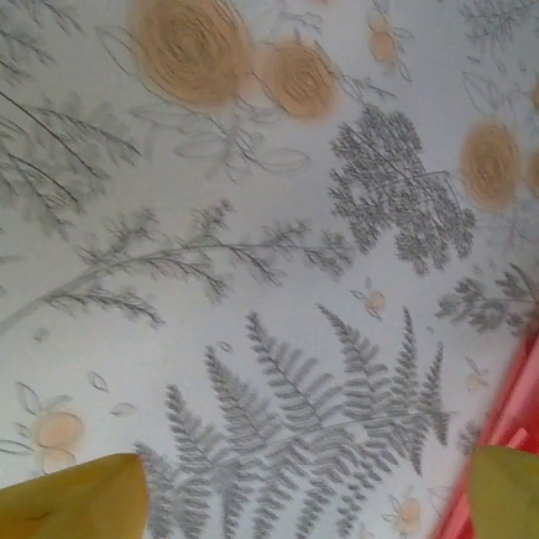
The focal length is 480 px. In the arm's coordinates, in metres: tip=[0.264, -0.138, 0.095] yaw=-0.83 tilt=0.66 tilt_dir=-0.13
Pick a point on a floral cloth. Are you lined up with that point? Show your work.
Floral cloth: pixel (249, 244)
Where the gripper would land, going straight down: (184, 389)
Gap right in the image ≈ 0.025 m
Gap up in the image ≈ 0.049 m
Image right, in the arm's axes = (cos(yaw), sin(yaw)) = (cos(-0.83), sin(-0.83)) = (0.675, -0.738)
Image up, in the arm's axes = (-sin(yaw), cos(yaw)) = (0.738, 0.675)
Move = gap right × image right + gap up × image up = 0.025 × (0.675, -0.738) + 0.049 × (0.738, 0.675) = (0.053, 0.015) m
New position = tip + move = (0.264, -0.138) + (0.053, 0.015) = (0.317, -0.123) m
Length of the move = √(0.053² + 0.015²) = 0.055 m
Lined up (within 0.02 m)? 0.055 ≥ 0.02, so no
